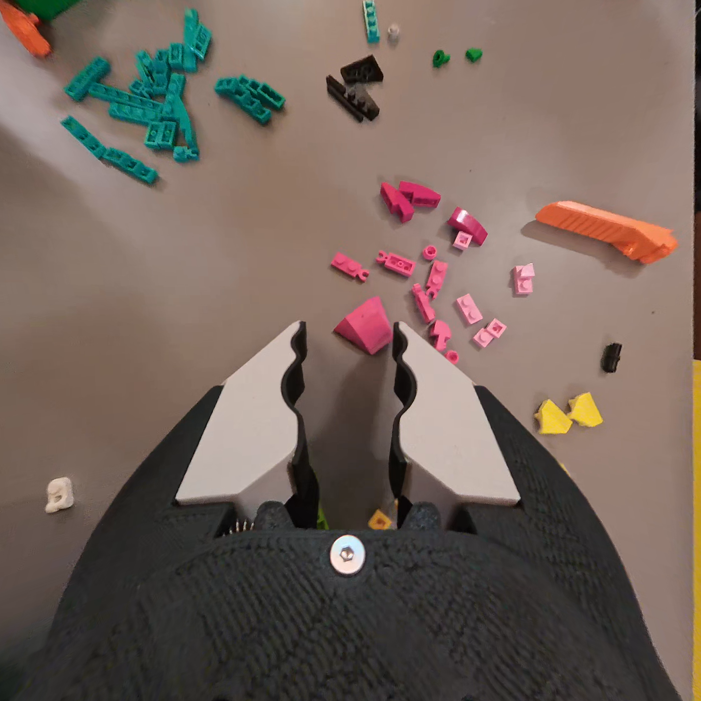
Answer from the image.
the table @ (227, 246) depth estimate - 17.0 cm
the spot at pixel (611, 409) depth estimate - 15.7 cm
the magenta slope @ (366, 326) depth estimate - 15.4 cm
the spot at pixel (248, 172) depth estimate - 17.9 cm
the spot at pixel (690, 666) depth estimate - 13.4 cm
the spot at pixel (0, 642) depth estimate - 12.9 cm
